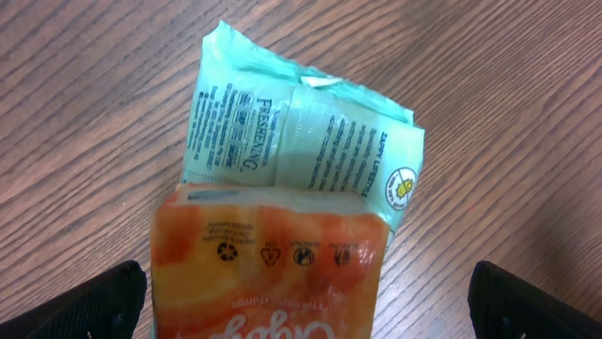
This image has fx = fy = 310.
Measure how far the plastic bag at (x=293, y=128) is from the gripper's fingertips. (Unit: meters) 0.046
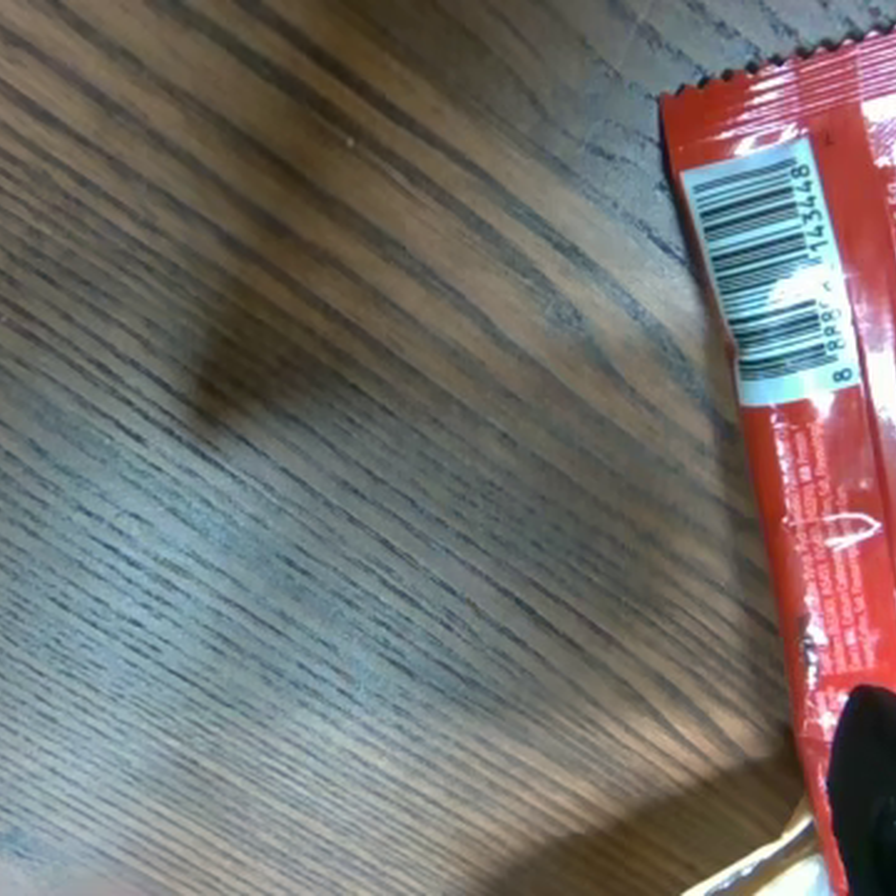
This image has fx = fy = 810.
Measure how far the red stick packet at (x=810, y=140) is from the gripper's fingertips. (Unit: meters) 0.091
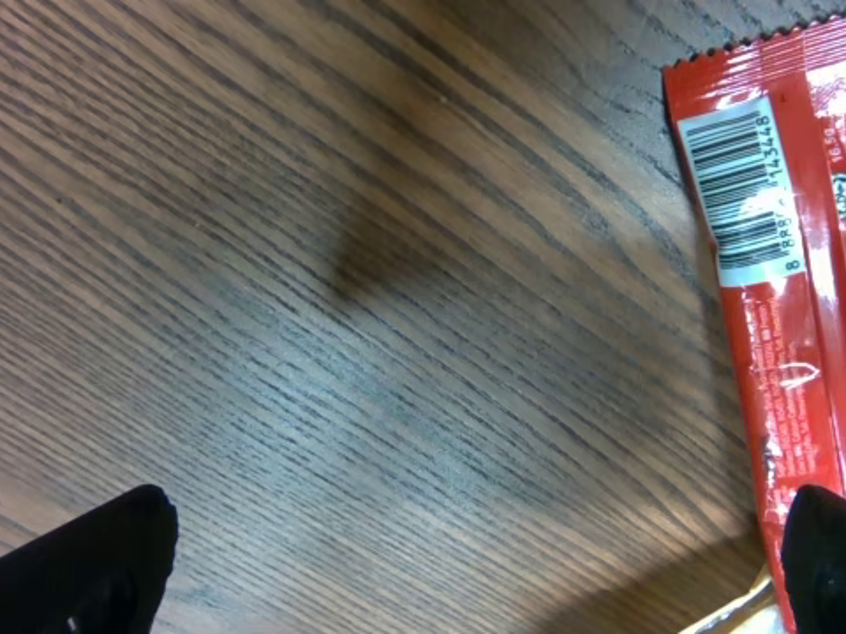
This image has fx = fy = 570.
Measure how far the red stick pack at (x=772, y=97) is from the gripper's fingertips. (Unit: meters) 0.092
